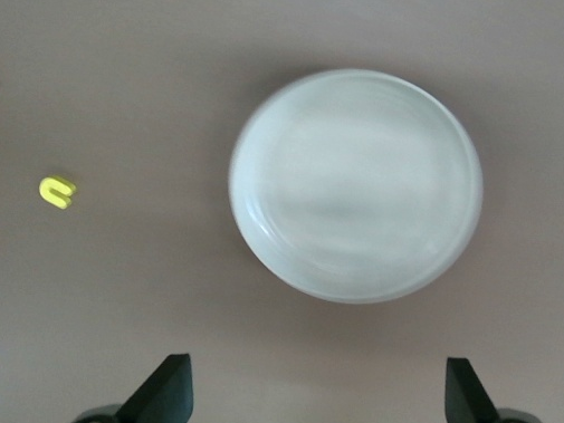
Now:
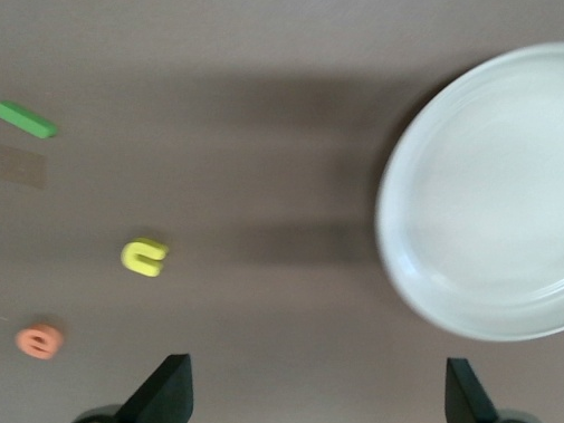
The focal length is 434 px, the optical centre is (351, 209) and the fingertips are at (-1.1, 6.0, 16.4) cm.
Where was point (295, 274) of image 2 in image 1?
[176, 222]
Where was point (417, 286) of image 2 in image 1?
[265, 244]
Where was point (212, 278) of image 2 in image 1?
[110, 216]
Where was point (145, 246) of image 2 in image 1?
[57, 183]
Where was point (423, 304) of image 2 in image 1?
[270, 260]
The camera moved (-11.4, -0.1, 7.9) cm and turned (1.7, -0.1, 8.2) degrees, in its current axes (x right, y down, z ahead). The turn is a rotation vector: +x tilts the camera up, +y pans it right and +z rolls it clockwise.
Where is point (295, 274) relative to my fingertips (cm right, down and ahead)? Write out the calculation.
Match in image 1: (176, 222)
Lens distortion: small
With the camera's turn undone = (176, 222) rotated by (-1.7, 0.1, -8.2) degrees = (181, 260)
Disparity in x = 181 - 295 = -114 px
Pixels from centre = 181 - 351 = -170 px
Depth = (focal length * move right - pixels from centre * move ahead) / disparity = (434 * (-11.4) - (-170) * 7.9) / (-114) = (-4947.6 - (-1343)) / (-114) = -3604.6 / (-114) = 31.6 cm
Right of the camera = (x - centre x) * depth / focal length = (295 - 351) * 31.6 / 434 = -4.1 cm
Down from the camera = (y - centre y) * depth / focal length = (274 - 209) * 31.6 / 434 = 4.7 cm
Offset = (right, down, depth) - fingertips = (-4.1, 4.7, 31.6) - (-1.1, 6.0, 16.4) = (-3.0, -1.3, 15.2) cm
Between the fingers? no
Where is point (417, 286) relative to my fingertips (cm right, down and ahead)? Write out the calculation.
Match in image 1: (265, 244)
Lens distortion: small
With the camera's turn undone = (265, 244) rotated by (-1.7, 0.1, -8.2) degrees = (272, 269)
Disparity in x = 272 - 417 = -145 px
Pixels from centre = 272 - 351 = -79 px
Depth = (focal length * move right - pixels from centre * move ahead) / disparity = (434 * (-11.4) - (-79) * 7.9) / (-145) = (-4947.6 - (-624.1)) / (-145) = -4323.5 / (-145) = 29.8 cm
Right of the camera = (x - centre x) * depth / focal length = (417 - 351) * 29.8 / 434 = 4.5 cm
Down from the camera = (y - centre y) * depth / focal length = (286 - 209) * 29.8 / 434 = 5.3 cm
Offset = (right, down, depth) - fingertips = (4.5, 5.3, 29.8) - (-1.1, 6.0, 16.4) = (5.6, -0.7, 13.4) cm
Between the fingers? no
